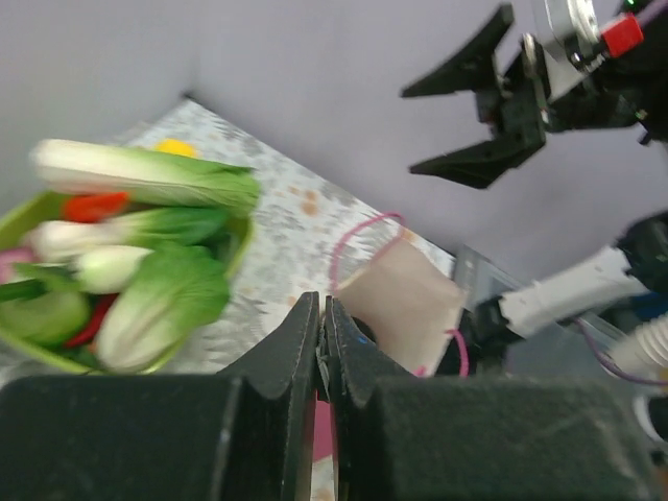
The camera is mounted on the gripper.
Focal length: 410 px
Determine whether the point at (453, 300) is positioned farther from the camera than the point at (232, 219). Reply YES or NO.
NO.
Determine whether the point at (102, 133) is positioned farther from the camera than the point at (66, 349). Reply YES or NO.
YES.
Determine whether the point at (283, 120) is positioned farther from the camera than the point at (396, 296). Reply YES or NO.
YES.
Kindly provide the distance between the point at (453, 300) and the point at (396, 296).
82mm.
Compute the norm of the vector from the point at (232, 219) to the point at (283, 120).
342mm.
